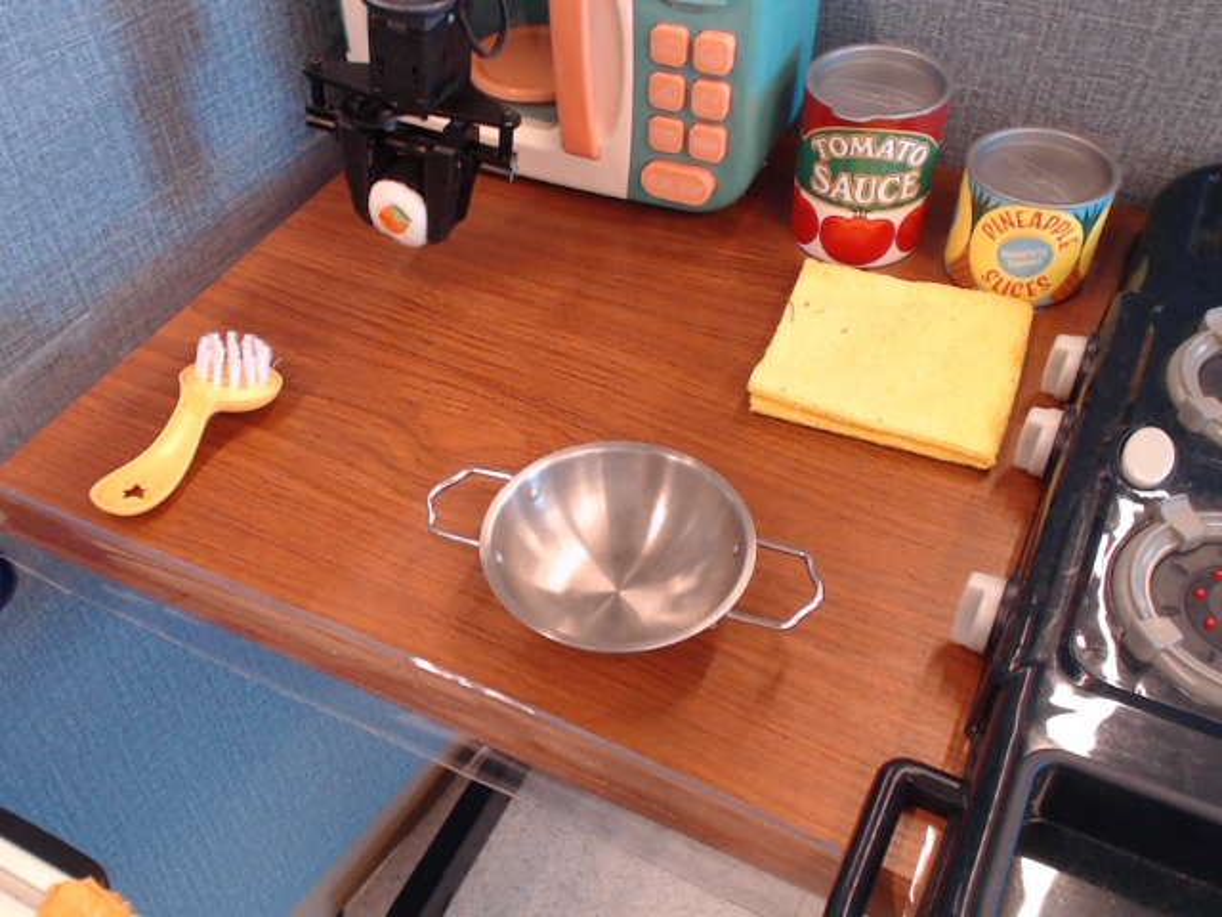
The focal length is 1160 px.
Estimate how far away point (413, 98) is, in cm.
49.6
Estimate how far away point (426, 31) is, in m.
0.475
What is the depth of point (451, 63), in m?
0.507
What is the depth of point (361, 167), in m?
0.525
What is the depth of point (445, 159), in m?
0.507
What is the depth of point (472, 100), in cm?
50.7
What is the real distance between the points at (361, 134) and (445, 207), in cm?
4.8
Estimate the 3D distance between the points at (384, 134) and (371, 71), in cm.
3.3
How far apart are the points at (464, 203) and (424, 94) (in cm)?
6.5
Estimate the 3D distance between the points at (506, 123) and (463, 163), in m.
0.029
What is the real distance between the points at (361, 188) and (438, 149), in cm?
4.7
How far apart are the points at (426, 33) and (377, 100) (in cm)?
4.2
